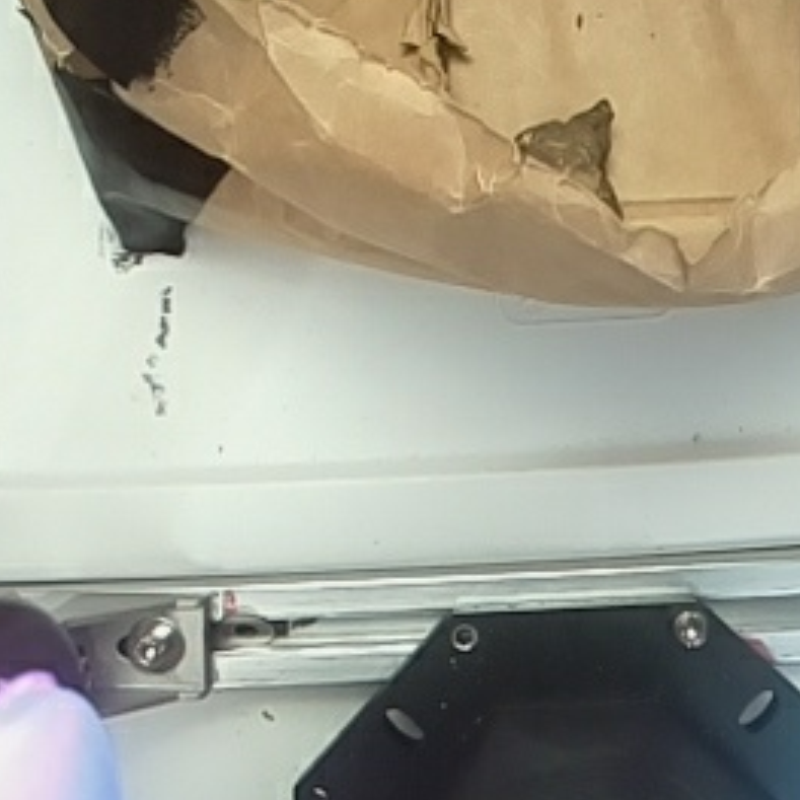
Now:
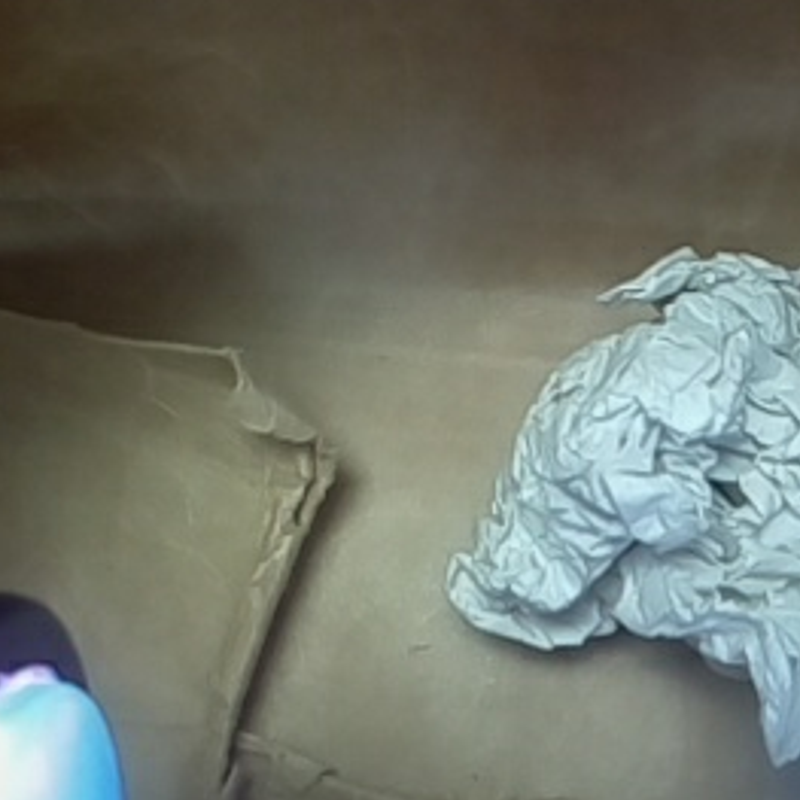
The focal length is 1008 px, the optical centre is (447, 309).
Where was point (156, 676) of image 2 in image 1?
out of view
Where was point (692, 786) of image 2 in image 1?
out of view
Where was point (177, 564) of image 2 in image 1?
out of view
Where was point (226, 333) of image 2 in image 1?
out of view
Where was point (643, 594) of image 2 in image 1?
out of view
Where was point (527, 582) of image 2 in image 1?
out of view
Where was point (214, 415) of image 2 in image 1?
out of view
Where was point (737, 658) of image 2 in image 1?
out of view
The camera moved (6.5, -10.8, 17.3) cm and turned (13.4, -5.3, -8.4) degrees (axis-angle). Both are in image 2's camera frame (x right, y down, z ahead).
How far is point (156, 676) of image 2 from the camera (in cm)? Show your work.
Match in image 1: out of view, so can't triangulate
Depth ≈ 13.5 cm
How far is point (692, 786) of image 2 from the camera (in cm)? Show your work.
Match in image 1: out of view, so can't triangulate
Depth ≈ 12.6 cm
